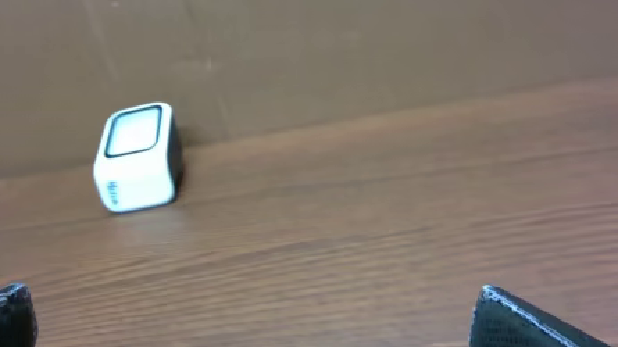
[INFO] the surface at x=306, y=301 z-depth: 35.4 centimeters
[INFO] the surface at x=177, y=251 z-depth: 43.6 centimeters
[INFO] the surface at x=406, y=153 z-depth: 51.9 centimeters
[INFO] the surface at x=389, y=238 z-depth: 40.3 centimeters
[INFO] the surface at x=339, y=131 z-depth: 60.3 centimeters
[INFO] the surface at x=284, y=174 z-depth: 53.3 centimeters
